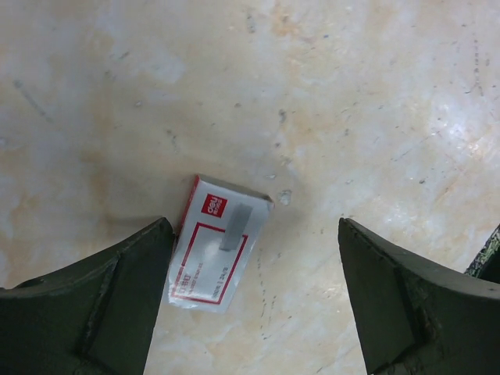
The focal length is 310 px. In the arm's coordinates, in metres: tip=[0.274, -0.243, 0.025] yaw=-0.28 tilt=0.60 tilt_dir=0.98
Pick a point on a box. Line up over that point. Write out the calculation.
Box: at (224, 218)
Where the gripper would land: (254, 225)
Offset right in the image ≈ -0.015 m
Offset up in the image ≈ 0.005 m
Image right, in the arm's axes = (cos(yaw), sin(yaw)) = (cos(-0.28), sin(-0.28)) = (0.961, -0.276)
Image up, in the arm's axes = (-sin(yaw), cos(yaw)) = (0.276, 0.961)
Move = offset right · image right + offset up · image up = -0.015 · (0.961, -0.276) + 0.005 · (0.276, 0.961) = (-0.013, 0.009) m
Goal = tip + move = (0.274, -0.243) + (-0.013, 0.009) = (0.261, -0.234) m
Length of the move = √((-0.013)² + 0.009²) = 0.016 m
Lined up to begin with (within 0.02 m)? 0.016 < 0.02, so yes
